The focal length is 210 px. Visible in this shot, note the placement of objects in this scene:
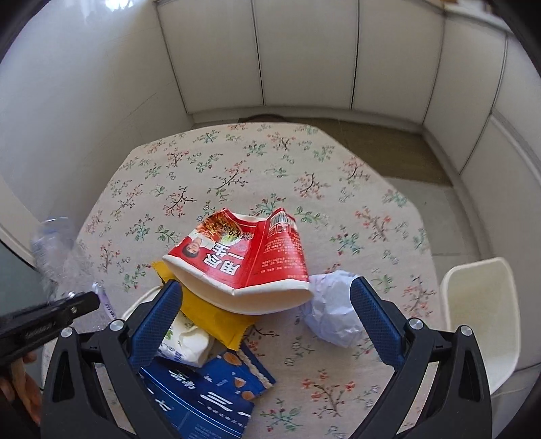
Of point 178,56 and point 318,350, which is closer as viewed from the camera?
point 318,350

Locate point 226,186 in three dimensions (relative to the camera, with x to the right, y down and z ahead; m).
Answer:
(-0.060, -0.056, 0.308)

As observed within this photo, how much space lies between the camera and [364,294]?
0.091 meters

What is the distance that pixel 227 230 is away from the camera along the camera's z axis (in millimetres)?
222

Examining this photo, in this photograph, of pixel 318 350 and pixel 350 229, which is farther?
pixel 350 229

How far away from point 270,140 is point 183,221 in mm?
211

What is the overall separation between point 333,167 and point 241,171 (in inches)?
5.95

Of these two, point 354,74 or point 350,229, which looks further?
point 354,74

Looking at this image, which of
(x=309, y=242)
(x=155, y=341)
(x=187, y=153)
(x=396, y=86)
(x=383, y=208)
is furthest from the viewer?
(x=396, y=86)

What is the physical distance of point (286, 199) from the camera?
28.9cm

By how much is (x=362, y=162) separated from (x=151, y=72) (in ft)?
2.750

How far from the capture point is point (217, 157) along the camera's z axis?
34.6 cm

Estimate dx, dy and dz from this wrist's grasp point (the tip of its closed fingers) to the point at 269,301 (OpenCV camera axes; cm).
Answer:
(0.2, 2.6, 3.1)

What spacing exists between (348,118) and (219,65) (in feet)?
2.121

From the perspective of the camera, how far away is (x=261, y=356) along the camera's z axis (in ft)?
0.591

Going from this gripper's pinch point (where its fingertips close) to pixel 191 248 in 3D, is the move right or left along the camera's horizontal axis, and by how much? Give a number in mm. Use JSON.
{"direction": "left", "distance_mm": 75}

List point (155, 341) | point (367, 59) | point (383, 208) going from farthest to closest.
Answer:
1. point (367, 59)
2. point (383, 208)
3. point (155, 341)

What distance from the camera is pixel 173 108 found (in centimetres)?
79.6

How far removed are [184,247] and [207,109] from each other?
958 millimetres

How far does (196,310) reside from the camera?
18.2cm

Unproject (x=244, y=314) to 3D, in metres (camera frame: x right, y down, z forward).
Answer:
(-0.021, 0.088, 0.187)

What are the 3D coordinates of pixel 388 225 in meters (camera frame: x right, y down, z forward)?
(0.168, 0.003, 0.253)

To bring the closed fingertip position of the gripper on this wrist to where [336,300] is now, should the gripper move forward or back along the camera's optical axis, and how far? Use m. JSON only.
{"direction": "forward", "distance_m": 0.022}

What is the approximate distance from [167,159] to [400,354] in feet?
1.421

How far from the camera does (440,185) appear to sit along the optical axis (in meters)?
0.622

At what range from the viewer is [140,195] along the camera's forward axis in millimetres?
324

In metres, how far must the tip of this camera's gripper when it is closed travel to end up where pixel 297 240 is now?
0.064
